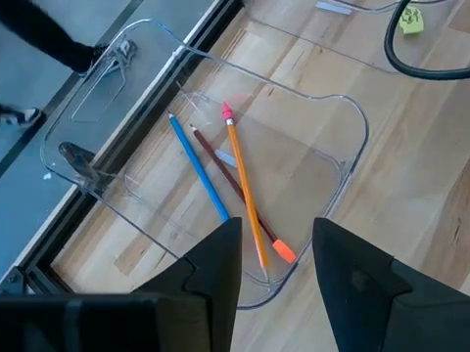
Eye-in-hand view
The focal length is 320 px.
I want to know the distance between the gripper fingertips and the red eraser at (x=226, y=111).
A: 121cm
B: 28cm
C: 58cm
B
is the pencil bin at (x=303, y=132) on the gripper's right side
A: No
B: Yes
B
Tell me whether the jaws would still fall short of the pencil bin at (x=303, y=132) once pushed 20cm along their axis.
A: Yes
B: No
A
